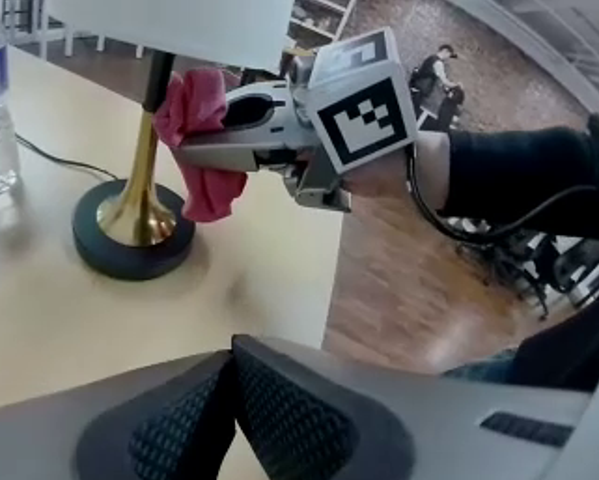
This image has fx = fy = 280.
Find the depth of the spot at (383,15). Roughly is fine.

3.44 metres

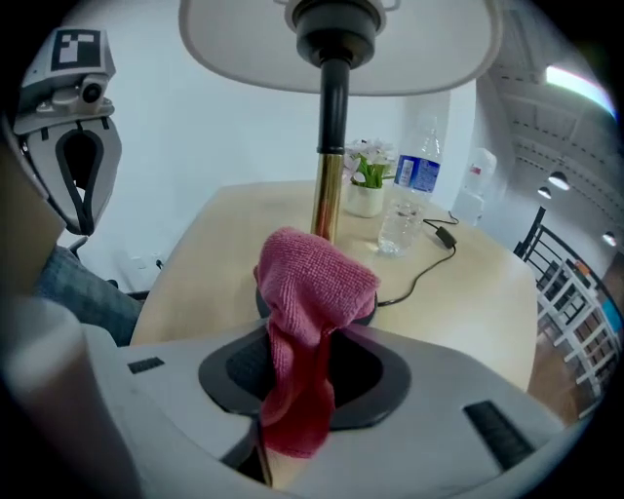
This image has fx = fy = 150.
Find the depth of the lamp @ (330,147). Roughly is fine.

0.08 metres

